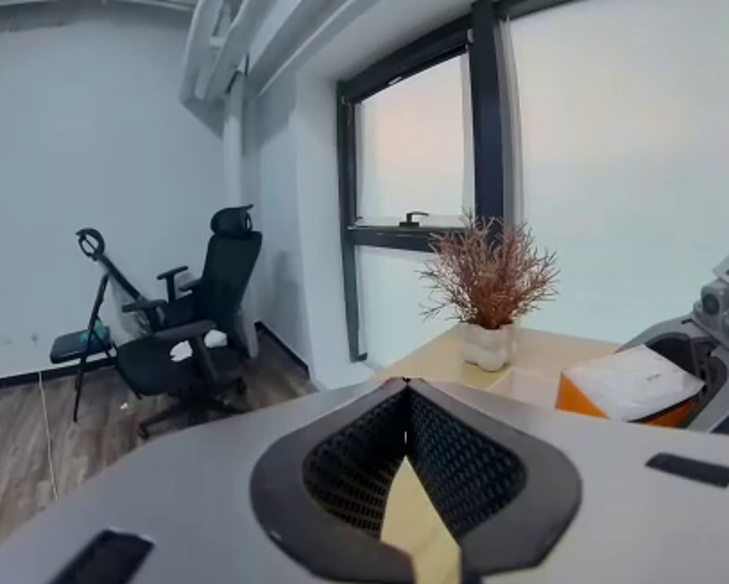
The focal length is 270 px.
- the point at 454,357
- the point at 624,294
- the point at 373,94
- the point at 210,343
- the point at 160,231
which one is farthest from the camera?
the point at 160,231

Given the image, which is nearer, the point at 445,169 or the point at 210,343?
the point at 445,169

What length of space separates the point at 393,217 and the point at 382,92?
65.0 cm

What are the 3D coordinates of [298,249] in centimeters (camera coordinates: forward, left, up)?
(145.7, 36.3, 22.2)

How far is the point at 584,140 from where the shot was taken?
580mm

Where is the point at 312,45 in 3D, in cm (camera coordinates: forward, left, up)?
(99.0, 29.6, 117.0)

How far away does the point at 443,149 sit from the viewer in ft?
3.16

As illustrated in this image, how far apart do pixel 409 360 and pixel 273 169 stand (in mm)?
1549

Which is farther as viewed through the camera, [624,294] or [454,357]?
[624,294]

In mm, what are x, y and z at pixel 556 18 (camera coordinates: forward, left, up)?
(473, -612, 886)

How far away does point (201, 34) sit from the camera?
0.92 meters

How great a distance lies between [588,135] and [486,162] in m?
0.35

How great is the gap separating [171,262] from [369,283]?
5.229 ft

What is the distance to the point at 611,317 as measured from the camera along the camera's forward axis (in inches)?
26.47

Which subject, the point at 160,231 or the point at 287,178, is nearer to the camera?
the point at 287,178

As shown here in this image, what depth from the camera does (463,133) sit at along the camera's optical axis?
873mm

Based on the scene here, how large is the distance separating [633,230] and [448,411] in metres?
0.91

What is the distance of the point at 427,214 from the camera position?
1.13 metres

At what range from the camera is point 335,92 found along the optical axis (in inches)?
50.61

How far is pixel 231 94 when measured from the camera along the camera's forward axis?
4.822ft

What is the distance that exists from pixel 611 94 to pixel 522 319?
33.02 inches

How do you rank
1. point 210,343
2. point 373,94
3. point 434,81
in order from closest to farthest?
point 434,81
point 373,94
point 210,343

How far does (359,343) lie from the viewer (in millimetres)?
1769
